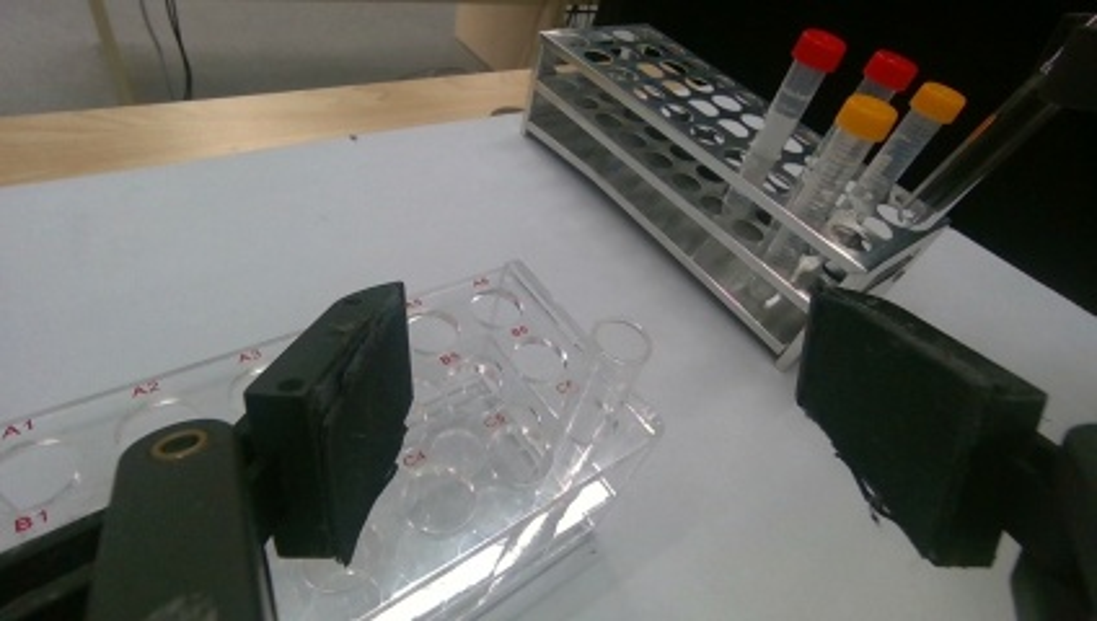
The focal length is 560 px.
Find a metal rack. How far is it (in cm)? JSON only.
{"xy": [604, 78], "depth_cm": 32.9}
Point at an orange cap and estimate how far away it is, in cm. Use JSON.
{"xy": [865, 115], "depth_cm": 22.8}
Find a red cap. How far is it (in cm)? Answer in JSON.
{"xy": [821, 47], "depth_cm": 25.5}
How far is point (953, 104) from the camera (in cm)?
26.6
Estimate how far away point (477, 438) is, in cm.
15.0
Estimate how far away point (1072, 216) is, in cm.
78.0
